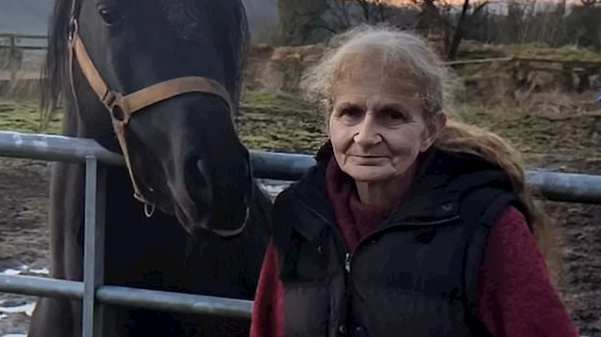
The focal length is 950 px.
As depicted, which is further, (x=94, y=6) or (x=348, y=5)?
(x=348, y=5)

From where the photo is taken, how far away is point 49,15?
2.32 metres

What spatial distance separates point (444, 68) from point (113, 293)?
2.67 ft

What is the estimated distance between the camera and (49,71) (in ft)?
7.48

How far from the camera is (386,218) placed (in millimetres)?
1252

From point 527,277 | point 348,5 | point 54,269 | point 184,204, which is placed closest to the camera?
point 527,277

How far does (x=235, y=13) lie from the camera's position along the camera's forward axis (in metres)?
2.09

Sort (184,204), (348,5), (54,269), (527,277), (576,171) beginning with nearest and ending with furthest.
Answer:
1. (527,277)
2. (184,204)
3. (54,269)
4. (348,5)
5. (576,171)

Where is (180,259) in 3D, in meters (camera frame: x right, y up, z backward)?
(-0.26, -0.20, -2.08)

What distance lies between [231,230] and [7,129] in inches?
218

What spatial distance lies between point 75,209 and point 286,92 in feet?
18.6

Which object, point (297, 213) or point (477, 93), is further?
point (477, 93)

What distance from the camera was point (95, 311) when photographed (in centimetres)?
179

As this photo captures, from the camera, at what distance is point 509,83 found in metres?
9.35

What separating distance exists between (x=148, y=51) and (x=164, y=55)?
0.04m

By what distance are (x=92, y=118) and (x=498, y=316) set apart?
1.16m

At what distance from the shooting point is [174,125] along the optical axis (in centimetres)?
177

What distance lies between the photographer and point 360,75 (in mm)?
1240

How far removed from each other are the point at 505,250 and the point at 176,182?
77 centimetres

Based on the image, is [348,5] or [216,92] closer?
[216,92]

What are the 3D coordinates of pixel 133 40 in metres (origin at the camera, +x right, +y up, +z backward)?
(-0.34, 0.26, -1.91)

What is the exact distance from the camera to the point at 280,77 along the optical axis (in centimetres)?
731

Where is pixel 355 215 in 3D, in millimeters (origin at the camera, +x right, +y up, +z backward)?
(74, -65, -1289)
